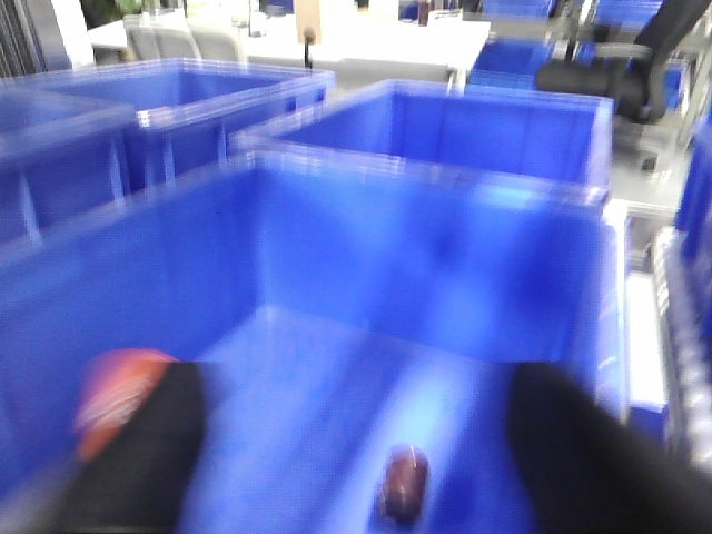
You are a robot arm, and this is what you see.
- closer to viewer the spot at pixel (359, 356) vs the spot at pixel (495, 98): the spot at pixel (359, 356)
- estimated depth of the spot at pixel (663, 248): 31.3 in
- excess range of the spot at pixel (646, 46) relative to the spot at pixel (679, 316): 59.4 in
- distance camera to the spot at pixel (98, 352): 15.0 in
